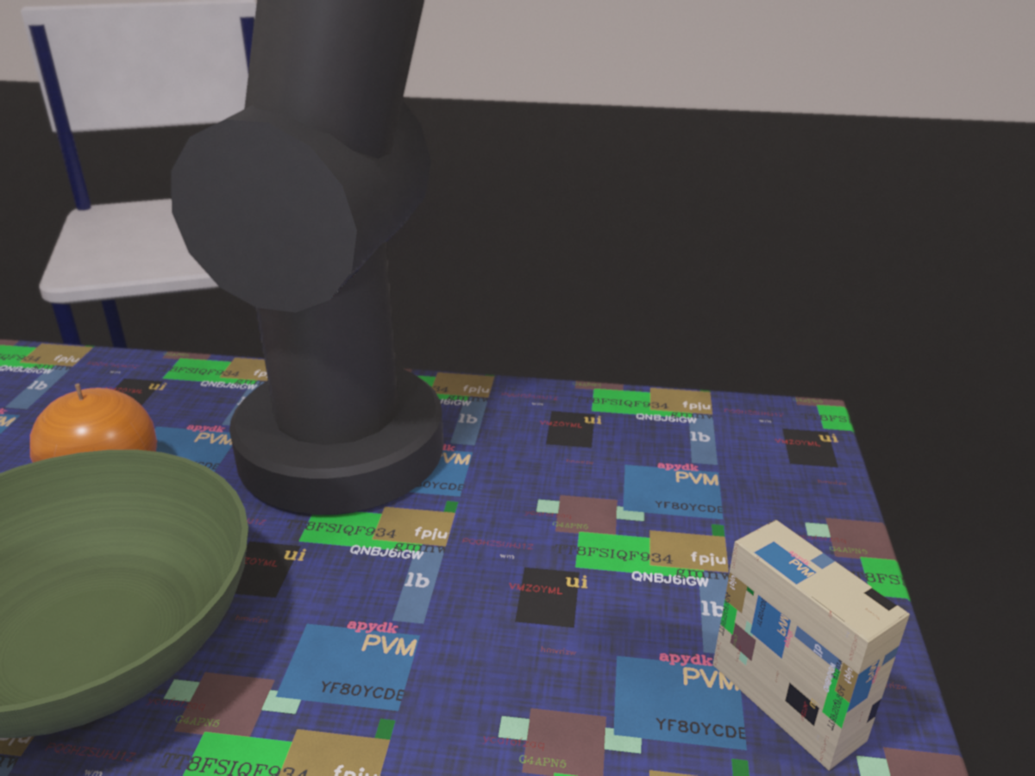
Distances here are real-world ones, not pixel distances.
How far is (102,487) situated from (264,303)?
142 millimetres

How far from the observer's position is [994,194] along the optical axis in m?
3.319

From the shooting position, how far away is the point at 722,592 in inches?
19.35

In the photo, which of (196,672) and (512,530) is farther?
(512,530)

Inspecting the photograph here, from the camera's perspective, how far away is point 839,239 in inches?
115.95

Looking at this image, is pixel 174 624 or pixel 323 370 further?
pixel 323 370

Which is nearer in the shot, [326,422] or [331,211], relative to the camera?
[331,211]

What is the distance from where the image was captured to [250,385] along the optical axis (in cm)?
66.9

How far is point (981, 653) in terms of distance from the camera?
1.467 m

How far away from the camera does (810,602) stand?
0.376 metres

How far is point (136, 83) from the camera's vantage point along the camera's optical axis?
1.771 meters

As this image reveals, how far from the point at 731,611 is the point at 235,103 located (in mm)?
1713

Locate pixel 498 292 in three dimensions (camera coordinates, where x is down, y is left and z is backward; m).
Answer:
(-0.275, 0.056, -2.589)

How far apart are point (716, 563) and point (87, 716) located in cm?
32.5

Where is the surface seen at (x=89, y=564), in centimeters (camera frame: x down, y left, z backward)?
(9.7, 23.5, -49.4)

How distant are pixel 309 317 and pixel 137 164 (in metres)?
3.443

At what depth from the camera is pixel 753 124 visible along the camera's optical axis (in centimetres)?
407.8

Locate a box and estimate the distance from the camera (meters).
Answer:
[806, 641], 0.385 meters
